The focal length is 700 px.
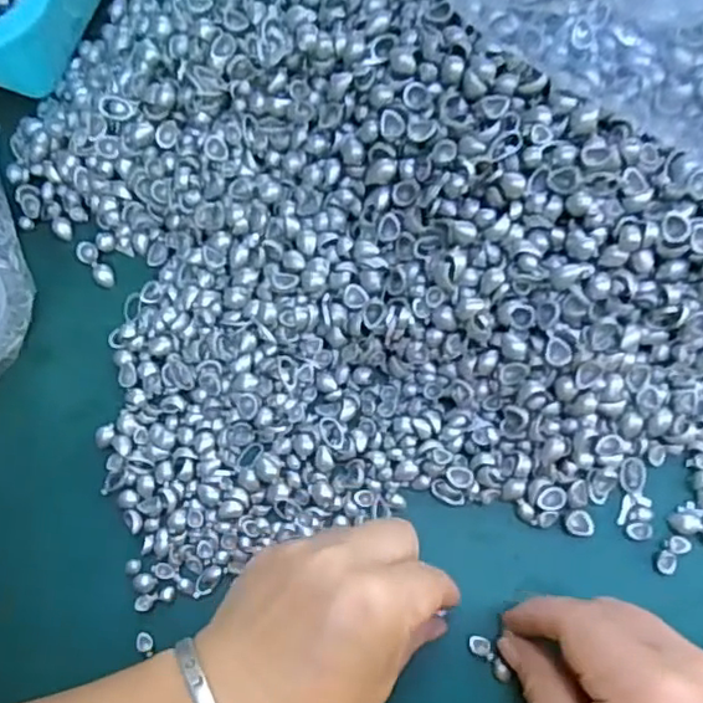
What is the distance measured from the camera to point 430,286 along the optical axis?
336 mm

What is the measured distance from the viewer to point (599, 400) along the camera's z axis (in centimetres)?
32.7

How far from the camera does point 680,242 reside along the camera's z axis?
0.33 metres

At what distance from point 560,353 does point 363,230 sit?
10.3 cm

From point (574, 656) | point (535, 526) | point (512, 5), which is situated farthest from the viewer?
point (512, 5)

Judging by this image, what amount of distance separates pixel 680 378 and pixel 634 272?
0.05 meters

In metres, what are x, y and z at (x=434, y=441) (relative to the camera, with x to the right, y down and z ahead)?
(0.035, 0.044, 0.331)

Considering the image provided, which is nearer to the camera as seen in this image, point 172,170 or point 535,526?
point 535,526

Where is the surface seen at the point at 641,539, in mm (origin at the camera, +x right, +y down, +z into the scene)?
(124, 85, 319)

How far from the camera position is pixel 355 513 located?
0.32m

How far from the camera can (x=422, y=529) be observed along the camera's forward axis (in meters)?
0.33

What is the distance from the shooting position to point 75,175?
14.57 inches

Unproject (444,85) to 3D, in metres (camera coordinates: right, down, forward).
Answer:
(0.034, -0.106, 0.347)

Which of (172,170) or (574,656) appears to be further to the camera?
(172,170)

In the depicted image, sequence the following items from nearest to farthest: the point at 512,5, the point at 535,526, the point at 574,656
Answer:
the point at 574,656, the point at 535,526, the point at 512,5

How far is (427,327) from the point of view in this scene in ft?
1.10

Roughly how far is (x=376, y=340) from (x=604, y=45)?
150mm

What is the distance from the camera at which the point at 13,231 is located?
367mm

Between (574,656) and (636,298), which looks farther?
(636,298)

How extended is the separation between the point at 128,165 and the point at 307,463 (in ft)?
0.56

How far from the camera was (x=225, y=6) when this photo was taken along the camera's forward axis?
0.36 m

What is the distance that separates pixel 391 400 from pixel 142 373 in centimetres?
12.2

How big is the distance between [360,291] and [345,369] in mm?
35
